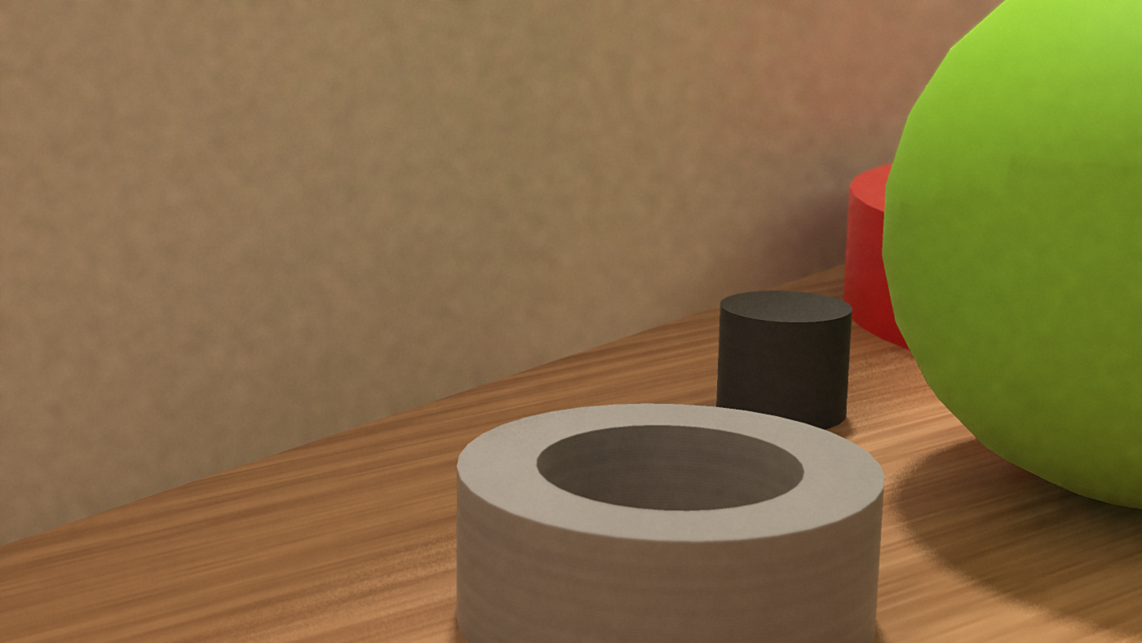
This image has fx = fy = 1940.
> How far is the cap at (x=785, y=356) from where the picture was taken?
approx. 0.305 m
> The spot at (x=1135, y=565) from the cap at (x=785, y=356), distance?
approx. 0.069 m
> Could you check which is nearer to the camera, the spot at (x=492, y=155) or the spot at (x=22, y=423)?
the spot at (x=22, y=423)
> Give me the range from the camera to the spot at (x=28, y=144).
approx. 0.248 m
